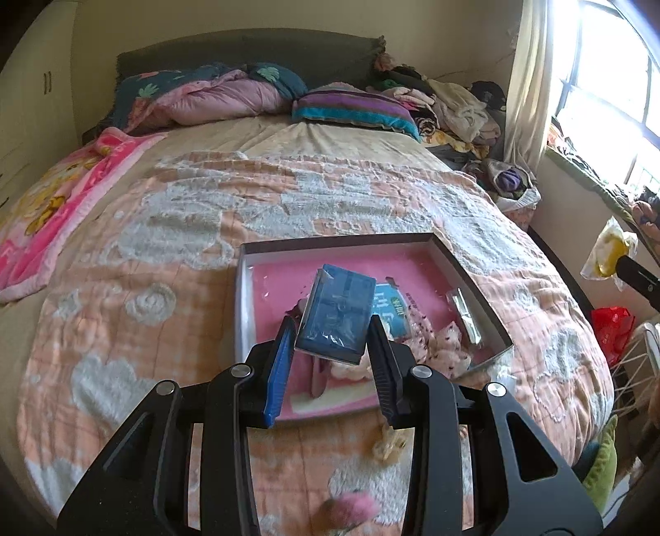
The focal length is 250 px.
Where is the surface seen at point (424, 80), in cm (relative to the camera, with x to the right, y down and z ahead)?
(73.4, -141.3, 149.3)

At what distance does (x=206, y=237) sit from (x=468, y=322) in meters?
0.398

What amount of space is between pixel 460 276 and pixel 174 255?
426 mm

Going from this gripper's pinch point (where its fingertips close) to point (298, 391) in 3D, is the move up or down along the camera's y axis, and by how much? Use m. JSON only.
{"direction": "down", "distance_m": 0.090}

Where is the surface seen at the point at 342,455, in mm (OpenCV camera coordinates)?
(12, 174, 181)

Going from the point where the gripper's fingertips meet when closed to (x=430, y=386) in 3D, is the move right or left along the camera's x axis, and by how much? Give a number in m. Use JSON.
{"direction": "right", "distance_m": 0.031}

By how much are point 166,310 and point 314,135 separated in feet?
2.682

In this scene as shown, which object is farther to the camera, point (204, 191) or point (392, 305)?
point (204, 191)

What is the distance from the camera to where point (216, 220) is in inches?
15.69

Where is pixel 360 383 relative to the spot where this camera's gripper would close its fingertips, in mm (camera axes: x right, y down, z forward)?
(32, 87, 105)

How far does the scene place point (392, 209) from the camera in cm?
49.2

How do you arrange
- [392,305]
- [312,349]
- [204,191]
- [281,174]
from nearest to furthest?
[312,349], [392,305], [204,191], [281,174]

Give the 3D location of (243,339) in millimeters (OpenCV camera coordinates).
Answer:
(-88, 79, 245)

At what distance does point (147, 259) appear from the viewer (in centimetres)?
31.7

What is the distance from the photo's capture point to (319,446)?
185 millimetres

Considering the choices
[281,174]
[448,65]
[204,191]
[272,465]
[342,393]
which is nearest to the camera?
[272,465]

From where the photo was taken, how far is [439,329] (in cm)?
29.2

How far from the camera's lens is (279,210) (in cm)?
44.4

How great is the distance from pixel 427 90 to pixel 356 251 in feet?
5.607

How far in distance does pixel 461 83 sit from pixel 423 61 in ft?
1.235

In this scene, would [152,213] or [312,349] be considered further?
[152,213]

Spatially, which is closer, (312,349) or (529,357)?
(312,349)

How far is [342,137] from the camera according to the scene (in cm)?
89.2

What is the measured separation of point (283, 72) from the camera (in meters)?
0.970

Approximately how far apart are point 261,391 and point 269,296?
24.2 centimetres

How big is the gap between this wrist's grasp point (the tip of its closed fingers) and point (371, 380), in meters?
0.145

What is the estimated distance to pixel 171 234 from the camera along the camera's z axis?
1.199ft
